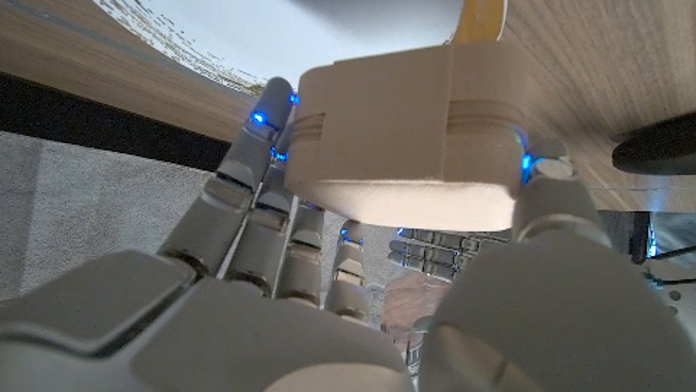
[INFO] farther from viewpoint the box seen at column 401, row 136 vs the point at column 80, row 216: The point at column 80, row 216.
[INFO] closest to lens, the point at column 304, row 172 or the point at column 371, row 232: The point at column 304, row 172.
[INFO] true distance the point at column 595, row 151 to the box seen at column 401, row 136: 0.386 m.
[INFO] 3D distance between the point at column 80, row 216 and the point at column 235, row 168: 0.475 m.
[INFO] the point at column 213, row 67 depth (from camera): 0.299 m.
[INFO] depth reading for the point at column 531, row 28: 0.204 m.
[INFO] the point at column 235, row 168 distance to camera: 0.117 m.
